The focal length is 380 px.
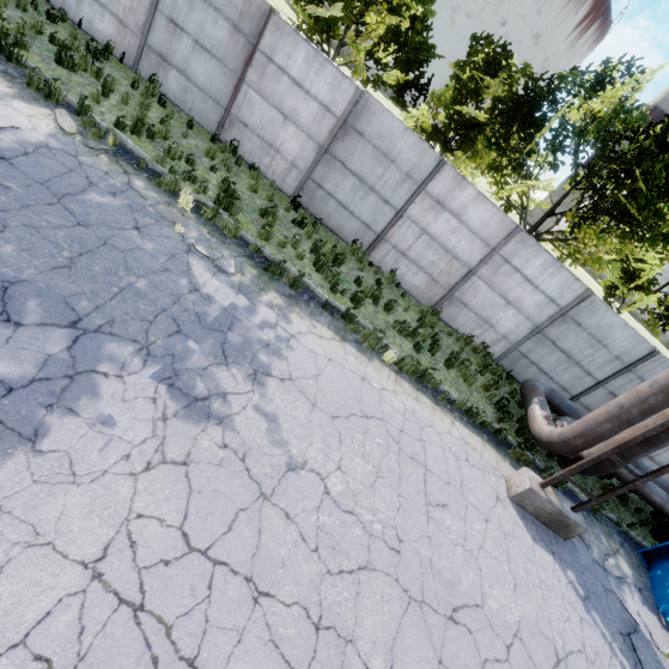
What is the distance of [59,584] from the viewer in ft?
11.6

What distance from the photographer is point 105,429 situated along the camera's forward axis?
457cm

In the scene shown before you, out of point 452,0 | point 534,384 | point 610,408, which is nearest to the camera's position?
point 610,408

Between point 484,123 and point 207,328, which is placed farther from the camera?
point 484,123

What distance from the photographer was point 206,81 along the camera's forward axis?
1087cm

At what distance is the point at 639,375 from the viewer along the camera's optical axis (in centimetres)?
1198

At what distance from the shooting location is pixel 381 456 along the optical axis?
695 cm

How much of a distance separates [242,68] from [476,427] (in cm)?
1153

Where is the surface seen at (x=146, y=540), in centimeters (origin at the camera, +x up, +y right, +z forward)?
(-213, -195, 411)

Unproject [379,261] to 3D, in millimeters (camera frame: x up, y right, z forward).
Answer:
(2384, 1486, 12324)

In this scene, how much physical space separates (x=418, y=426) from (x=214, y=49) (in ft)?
37.0

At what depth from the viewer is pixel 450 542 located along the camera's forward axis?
21.6 feet

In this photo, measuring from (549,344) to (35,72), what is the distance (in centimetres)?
1520

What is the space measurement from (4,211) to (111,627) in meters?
5.61

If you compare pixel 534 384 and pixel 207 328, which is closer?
pixel 207 328

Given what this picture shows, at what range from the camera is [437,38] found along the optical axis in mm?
57297

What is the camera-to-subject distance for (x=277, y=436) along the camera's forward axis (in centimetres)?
591

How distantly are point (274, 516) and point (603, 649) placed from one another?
7008mm

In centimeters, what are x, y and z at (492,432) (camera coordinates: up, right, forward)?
(-253, 411, 991)

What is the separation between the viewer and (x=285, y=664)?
13.5ft

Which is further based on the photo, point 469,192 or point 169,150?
point 469,192

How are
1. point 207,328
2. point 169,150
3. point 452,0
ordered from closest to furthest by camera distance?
point 207,328
point 169,150
point 452,0

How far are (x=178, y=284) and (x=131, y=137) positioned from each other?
473cm
